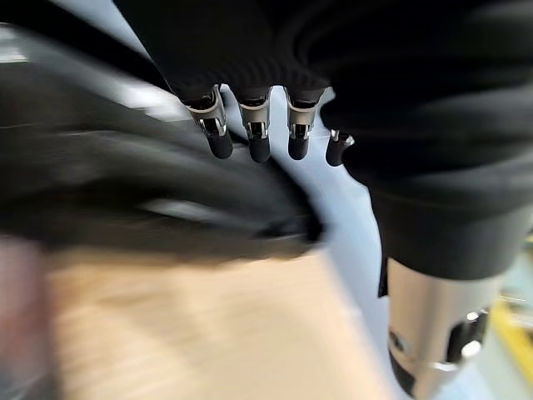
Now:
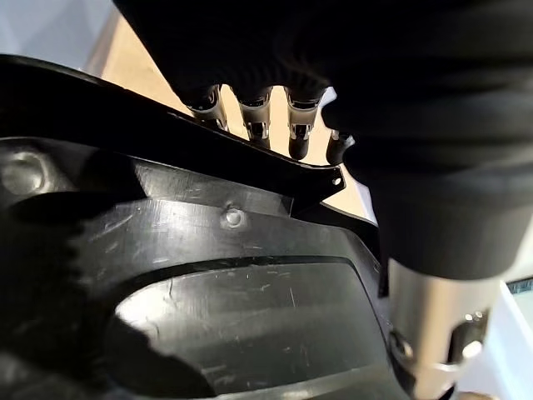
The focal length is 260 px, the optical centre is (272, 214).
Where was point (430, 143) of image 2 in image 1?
on the gripper
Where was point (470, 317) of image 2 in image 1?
on the gripper
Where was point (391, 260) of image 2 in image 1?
on the gripper
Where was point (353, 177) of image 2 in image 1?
on the gripper
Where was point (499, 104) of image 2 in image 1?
on the gripper
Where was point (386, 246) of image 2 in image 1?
on the gripper
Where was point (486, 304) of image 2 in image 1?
on the gripper
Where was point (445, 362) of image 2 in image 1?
on the gripper
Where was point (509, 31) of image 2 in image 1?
on the gripper
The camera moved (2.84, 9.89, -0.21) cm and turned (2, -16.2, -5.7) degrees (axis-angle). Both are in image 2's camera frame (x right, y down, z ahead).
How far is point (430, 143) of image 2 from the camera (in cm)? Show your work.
Match in image 1: it moves with the camera, so can't triangulate
Estimated depth: about 5.1 cm
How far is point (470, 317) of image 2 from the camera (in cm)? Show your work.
Match in image 1: it moves with the camera, so can't triangulate
Estimated depth: about 6.7 cm
